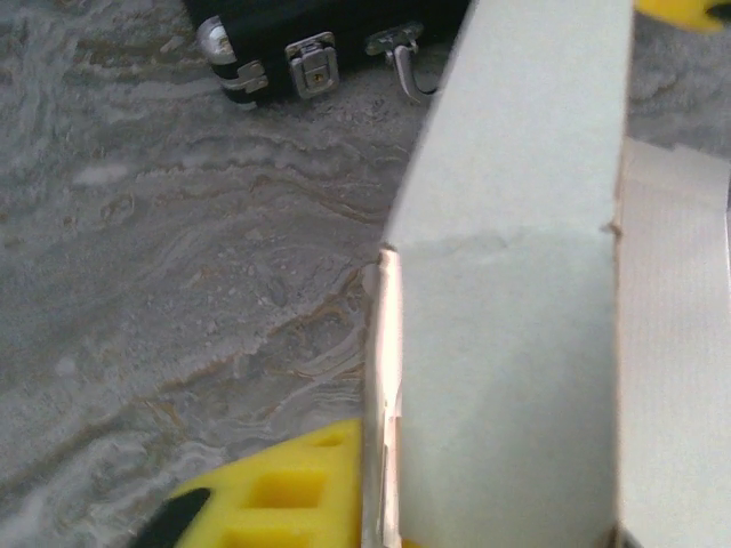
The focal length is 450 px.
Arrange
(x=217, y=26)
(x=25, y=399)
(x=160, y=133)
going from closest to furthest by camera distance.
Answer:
(x=217, y=26) → (x=25, y=399) → (x=160, y=133)

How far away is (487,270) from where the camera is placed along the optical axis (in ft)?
0.200

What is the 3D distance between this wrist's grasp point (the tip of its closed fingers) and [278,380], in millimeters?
160

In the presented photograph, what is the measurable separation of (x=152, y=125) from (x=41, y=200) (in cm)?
7.9

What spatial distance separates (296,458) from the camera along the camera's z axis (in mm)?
72

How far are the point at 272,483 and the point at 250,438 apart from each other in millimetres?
181

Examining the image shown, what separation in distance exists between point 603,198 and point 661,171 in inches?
10.02

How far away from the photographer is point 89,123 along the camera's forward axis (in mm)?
276

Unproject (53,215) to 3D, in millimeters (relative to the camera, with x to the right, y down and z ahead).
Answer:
(-189, -35, 264)

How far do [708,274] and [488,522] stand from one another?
0.869ft

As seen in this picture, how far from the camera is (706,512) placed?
22.2 centimetres

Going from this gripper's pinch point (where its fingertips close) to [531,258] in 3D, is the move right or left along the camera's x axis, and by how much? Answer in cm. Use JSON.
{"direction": "right", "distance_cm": 2.0}

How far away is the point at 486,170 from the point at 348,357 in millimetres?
191

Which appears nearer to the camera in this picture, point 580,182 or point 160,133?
point 580,182

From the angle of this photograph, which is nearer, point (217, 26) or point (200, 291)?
point (217, 26)

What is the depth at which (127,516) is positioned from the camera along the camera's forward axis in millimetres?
229

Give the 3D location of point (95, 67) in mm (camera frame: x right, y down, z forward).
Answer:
(-177, -133, 285)

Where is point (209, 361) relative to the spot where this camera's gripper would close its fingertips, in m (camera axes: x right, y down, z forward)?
(-0.090, 0.013, 0.152)

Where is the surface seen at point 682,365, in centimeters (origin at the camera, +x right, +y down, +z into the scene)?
(16.9, 5.0, 24.1)

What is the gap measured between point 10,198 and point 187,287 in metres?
0.125

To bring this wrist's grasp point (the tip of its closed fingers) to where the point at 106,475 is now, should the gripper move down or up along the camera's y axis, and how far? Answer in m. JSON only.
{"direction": "down", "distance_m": 0.071}

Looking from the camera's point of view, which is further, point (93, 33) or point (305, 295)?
point (93, 33)

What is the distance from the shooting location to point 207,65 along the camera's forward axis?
0.933 ft

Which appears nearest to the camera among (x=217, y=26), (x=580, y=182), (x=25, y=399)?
(x=580, y=182)

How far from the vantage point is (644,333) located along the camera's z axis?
9.69 inches

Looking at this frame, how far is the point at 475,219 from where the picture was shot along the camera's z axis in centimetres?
6.3

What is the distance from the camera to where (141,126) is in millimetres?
276
